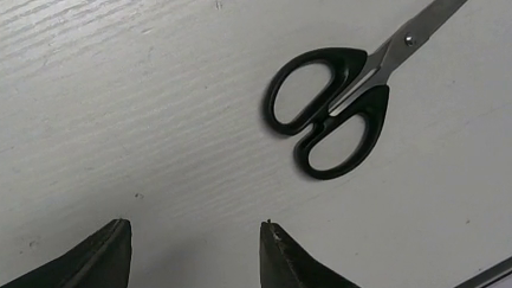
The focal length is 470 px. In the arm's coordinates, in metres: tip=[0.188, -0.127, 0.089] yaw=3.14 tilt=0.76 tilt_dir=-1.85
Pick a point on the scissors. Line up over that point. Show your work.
Scissors: at (337, 104)
Where the gripper would land: (158, 188)
Offset right in the image ≈ 0.092 m
Offset up in the image ≈ 0.039 m
Image right, in the arm's axes = (cos(yaw), sin(yaw)) = (cos(3.14), sin(3.14)) = (-1.000, 0.002)
Image up, in the arm's axes = (-sin(yaw), cos(yaw)) = (-0.002, -1.000)
Move = offset right * image right + offset up * image up = 0.092 * (-1.000, 0.002) + 0.039 * (-0.002, -1.000) = (-0.092, -0.039) m
Goal = tip + move = (0.188, -0.127) + (-0.092, -0.039) = (0.096, -0.166) m
Distance to move = sqrt((-0.092)^2 + (-0.039)^2) = 0.100 m
Lined up already (within 0.02 m)? 0.100 >= 0.02, so no
